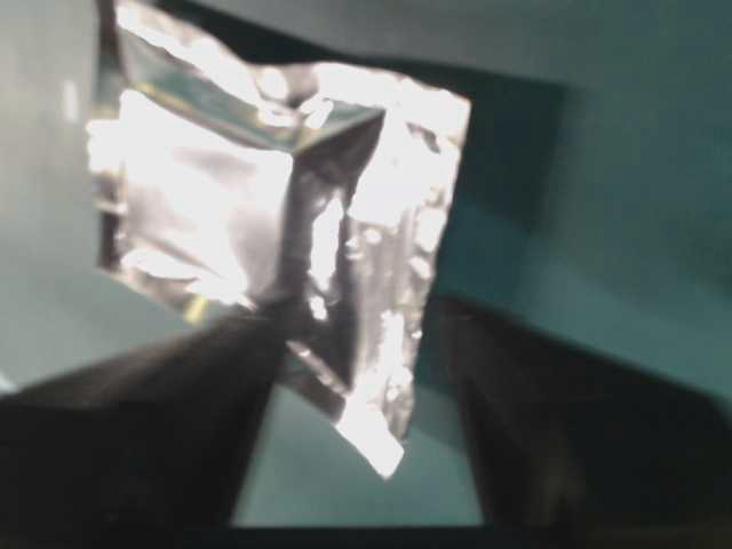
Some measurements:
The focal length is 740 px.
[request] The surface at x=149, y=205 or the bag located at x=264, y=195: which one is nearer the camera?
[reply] The bag located at x=264, y=195.
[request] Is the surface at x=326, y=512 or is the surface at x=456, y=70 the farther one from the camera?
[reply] The surface at x=326, y=512.
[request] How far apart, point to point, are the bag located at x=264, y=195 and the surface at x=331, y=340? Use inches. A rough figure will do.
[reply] 2 inches.
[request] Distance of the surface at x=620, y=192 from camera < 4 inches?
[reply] Nope.
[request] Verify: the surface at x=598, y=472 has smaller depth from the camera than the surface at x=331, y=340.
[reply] Yep.
